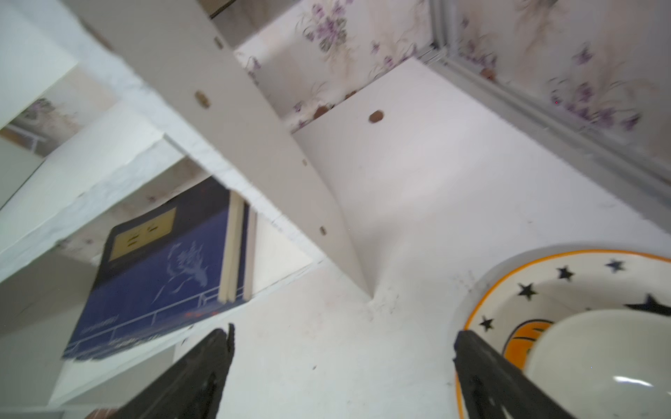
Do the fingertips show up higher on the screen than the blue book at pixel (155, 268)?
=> No
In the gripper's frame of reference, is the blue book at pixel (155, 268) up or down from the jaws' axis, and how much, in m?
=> Down by 0.059 m
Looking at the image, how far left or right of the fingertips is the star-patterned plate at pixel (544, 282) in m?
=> Right by 0.179 m
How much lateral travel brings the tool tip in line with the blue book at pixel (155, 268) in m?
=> Left by 0.173 m
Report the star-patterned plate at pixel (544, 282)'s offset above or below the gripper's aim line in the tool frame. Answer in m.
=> Down by 0.058 m
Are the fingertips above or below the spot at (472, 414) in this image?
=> Above
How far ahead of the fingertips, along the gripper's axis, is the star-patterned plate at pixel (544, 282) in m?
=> Approximately 0.095 m
